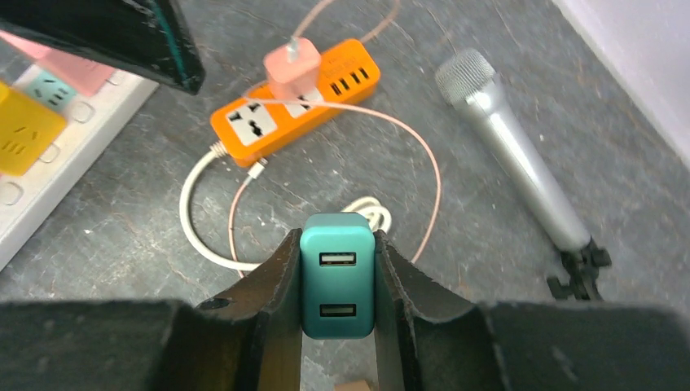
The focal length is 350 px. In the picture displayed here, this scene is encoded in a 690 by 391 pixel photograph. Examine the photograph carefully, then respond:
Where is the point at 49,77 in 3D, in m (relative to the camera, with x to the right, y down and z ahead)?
(-0.249, -0.099, 0.293)

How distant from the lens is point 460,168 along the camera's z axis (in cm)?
36.1

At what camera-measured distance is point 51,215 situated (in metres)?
0.30

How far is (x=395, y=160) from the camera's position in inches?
13.90

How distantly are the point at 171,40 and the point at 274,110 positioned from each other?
0.17m

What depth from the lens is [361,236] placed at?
11.9 centimetres

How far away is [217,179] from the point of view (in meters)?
0.33

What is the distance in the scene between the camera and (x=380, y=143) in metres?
0.35

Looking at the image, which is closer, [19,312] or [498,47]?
[19,312]

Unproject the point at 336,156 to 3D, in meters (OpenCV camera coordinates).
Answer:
(-0.009, -0.038, 0.346)

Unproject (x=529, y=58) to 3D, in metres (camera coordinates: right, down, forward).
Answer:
(0.206, -0.153, 0.391)

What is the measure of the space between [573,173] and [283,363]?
400 mm

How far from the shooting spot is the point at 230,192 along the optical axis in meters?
0.33

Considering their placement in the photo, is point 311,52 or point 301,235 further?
point 311,52

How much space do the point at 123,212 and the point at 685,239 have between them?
57.5 cm

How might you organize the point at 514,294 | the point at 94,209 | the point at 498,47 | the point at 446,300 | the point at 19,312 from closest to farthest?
the point at 19,312, the point at 446,300, the point at 94,209, the point at 514,294, the point at 498,47

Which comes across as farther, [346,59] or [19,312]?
[346,59]

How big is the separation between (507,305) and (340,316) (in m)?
0.09

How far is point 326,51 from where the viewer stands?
327 millimetres

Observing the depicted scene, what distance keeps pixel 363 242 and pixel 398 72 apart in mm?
292

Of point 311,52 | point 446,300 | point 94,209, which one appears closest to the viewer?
point 446,300

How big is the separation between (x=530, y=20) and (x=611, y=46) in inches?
4.01

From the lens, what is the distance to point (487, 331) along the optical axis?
1.47 inches
